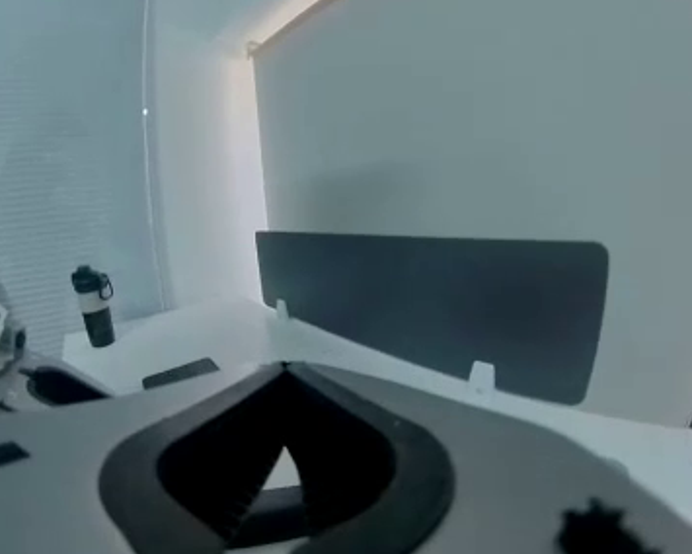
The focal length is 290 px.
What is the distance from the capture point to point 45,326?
25.43 inches

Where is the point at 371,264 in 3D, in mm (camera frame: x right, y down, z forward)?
(50, -24, 589)

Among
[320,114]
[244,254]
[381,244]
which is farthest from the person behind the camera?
[244,254]

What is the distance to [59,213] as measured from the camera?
0.62m

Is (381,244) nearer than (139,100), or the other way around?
(381,244)

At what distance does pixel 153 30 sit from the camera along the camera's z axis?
656 mm

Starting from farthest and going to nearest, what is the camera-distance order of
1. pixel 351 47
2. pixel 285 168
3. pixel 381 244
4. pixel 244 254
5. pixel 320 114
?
pixel 244 254
pixel 285 168
pixel 320 114
pixel 351 47
pixel 381 244

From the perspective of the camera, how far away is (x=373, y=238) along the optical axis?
57.1 cm

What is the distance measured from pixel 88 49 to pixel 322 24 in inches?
31.63

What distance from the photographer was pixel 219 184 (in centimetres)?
96.0

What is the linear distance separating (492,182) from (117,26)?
126.6 cm

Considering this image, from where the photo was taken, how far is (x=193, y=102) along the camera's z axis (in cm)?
82.9

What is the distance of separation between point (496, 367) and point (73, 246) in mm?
1116

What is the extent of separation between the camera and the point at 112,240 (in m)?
0.76

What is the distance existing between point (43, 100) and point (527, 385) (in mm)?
1386

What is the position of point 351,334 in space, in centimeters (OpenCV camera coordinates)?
(1.4, 13.0, 68.0)

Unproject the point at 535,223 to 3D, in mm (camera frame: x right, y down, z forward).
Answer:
(377, -91, 546)

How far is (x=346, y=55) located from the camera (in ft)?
2.22

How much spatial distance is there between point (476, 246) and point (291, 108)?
0.76 metres

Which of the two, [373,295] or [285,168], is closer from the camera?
[373,295]

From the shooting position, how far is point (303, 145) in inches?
34.35

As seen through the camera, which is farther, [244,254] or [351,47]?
[244,254]

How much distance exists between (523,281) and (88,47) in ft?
4.35
